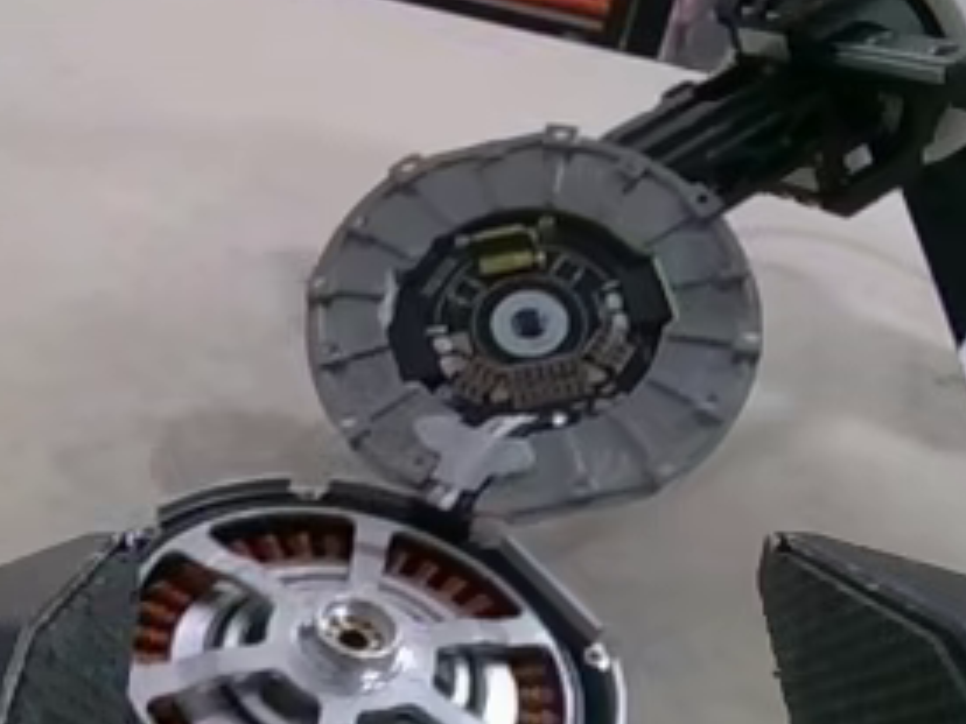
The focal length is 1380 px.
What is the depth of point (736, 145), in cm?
32.3
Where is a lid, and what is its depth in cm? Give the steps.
Pixel: (533, 306)
Edges: (312, 371), (751, 281)
Size in the image = √((751 - 312)² + (371 - 281)²) = 448 px
Actual size ≈ 8.3 cm
Distance from the camera = focal length × actual size / size in the image = 1380 × 8.3 / 448 = 25.6 cm
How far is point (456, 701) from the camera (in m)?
0.211
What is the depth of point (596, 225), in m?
0.256
